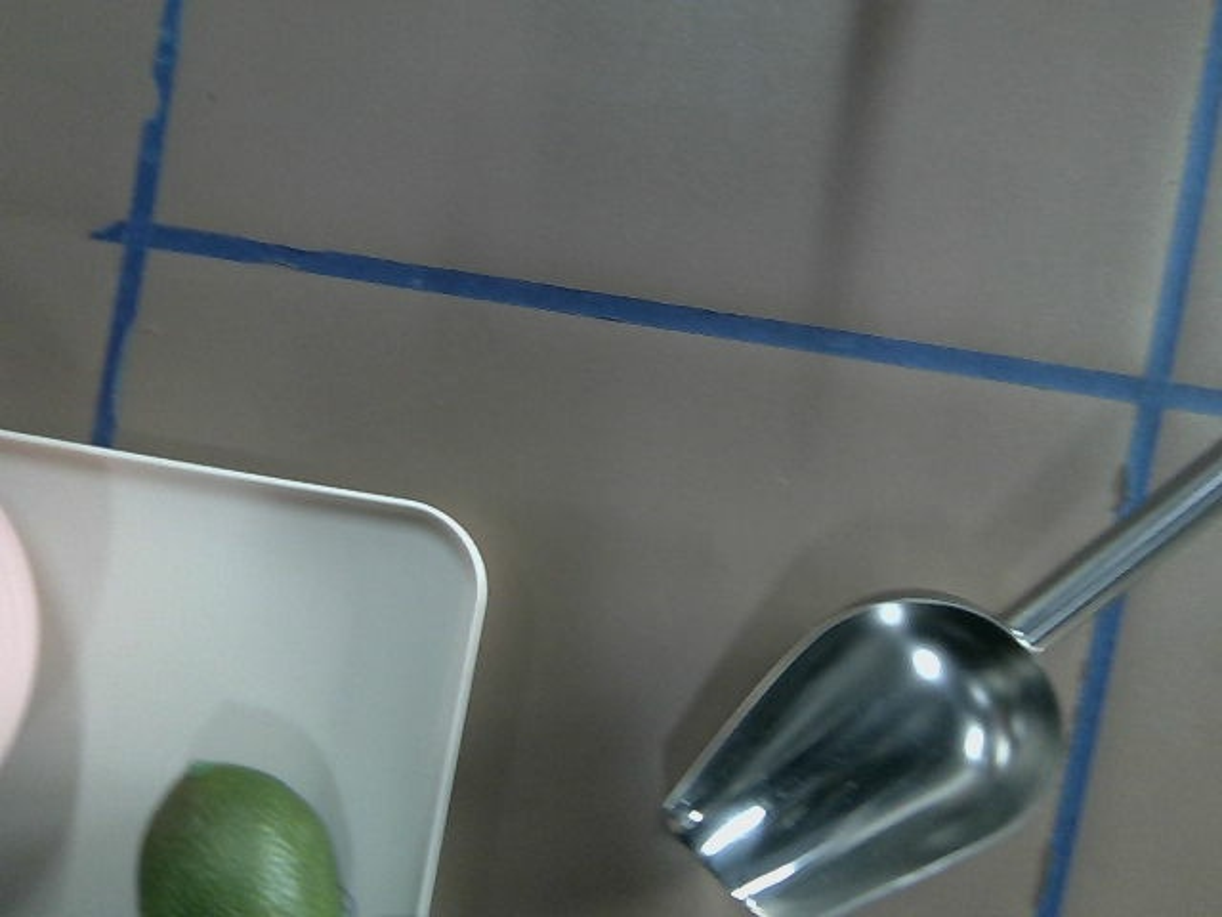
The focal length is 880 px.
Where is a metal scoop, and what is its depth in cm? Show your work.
Pixel: (898, 740)
Opposite edges: (924, 595), (1029, 805)
Apparent size = √((1029 − 924)² + (805 − 595)²) = 235 px
True size ≈ 8.5 cm
Depth = focal length × true size ÷ apparent size = 880 × 8.5 ÷ 235 = 31.8 cm
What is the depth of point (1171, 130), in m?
0.337
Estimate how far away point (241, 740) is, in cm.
35.3
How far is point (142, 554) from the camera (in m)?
0.352
